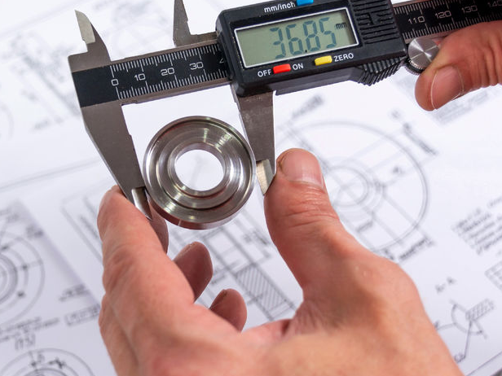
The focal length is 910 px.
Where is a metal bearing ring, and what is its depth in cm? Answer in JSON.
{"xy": [187, 197], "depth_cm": 30.8}
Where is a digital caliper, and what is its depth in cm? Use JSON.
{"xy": [258, 74], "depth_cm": 31.2}
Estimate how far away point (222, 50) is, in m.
0.32
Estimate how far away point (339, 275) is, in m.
0.27
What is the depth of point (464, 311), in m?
0.37
